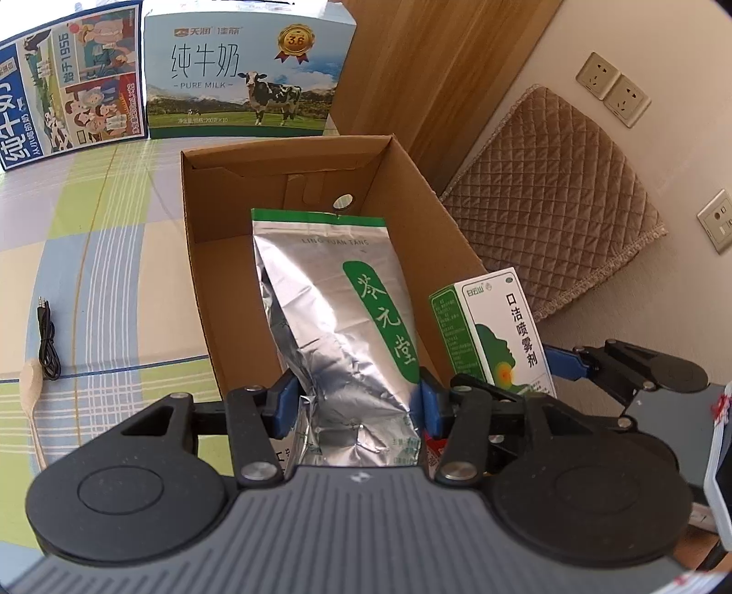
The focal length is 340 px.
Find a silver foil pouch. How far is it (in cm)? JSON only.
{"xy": [338, 320], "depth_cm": 12.4}
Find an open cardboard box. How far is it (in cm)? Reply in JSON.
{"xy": [220, 246], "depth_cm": 35.1}
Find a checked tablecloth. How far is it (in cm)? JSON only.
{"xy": [91, 255], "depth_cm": 29.9}
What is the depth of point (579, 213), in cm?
55.1
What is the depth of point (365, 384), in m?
0.12
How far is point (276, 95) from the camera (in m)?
0.41
